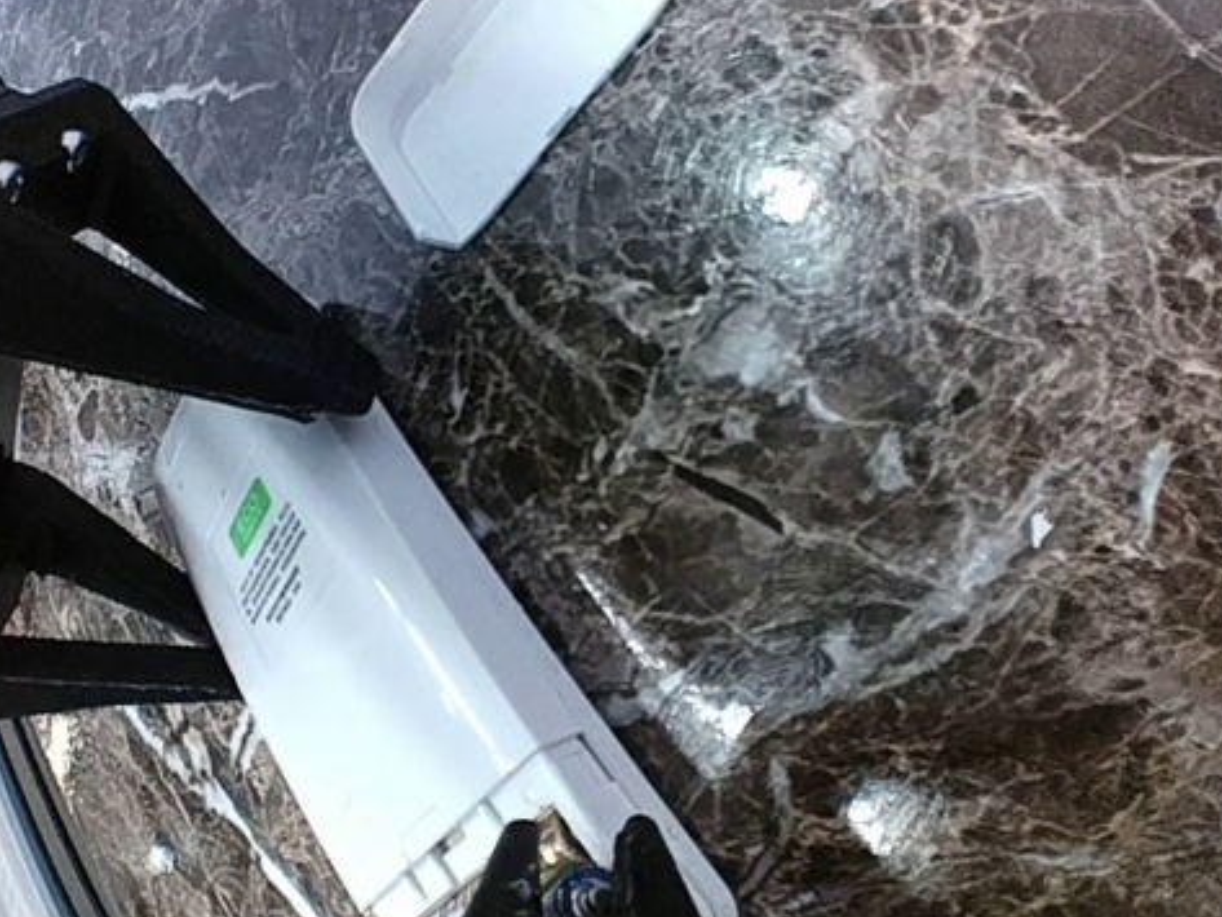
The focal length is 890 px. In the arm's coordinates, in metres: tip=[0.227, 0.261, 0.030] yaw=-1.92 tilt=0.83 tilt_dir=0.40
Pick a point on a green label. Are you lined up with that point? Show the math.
Green label: pixel (257, 499)
Where the gripper would land if it went straight down: (676, 805)
Offset right in the image ≈ -0.072 m
Offset up in the image ≈ 0.042 m
Image right, in the arm's axes = (cos(yaw), sin(yaw)) = (cos(-1.92), sin(-1.92)) = (-0.342, -0.940)
Image up, in the arm's axes = (-sin(yaw), cos(yaw)) = (0.940, -0.342)
Move = offset right × image right + offset up × image up = -0.072 × (-0.342, -0.940) + 0.042 × (0.940, -0.342) = (0.064, 0.053) m
Target = tip + move = (0.227, 0.261) + (0.064, 0.053) = (0.291, 0.314) m
Length of the move = √(0.064² + 0.053²) = 0.083 m
Lined up (within 0.02 m)? 0.083 ≥ 0.02, so no
